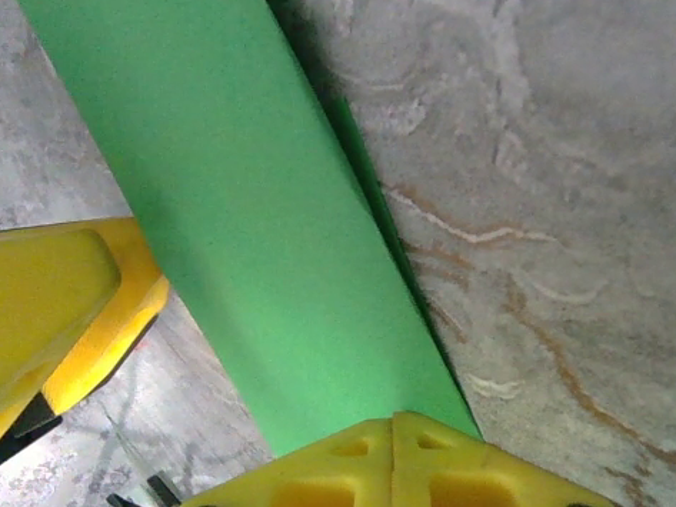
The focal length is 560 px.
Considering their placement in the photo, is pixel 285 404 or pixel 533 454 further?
pixel 285 404

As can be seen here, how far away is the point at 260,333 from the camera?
0.385ft

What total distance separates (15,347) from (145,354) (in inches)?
6.91

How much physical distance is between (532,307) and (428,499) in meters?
0.026

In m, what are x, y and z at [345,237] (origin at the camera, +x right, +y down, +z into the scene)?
(0.001, -0.002, 0.077)

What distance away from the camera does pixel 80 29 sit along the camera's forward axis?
0.381 feet

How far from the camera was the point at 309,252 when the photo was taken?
8.6 centimetres

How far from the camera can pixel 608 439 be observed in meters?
0.059

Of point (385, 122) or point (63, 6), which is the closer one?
point (385, 122)

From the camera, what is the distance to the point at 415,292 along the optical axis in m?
0.076

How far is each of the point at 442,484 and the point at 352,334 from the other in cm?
2.6

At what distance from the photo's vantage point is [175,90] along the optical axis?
0.312 ft

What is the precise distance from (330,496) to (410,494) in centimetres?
1.2

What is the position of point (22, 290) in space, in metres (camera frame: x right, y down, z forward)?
(-0.064, 0.007, 0.118)

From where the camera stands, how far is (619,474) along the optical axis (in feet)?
0.195

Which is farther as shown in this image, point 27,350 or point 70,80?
point 70,80

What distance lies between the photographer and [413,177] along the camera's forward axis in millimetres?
66

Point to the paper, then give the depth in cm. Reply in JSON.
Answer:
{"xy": [215, 147], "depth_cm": 9.3}
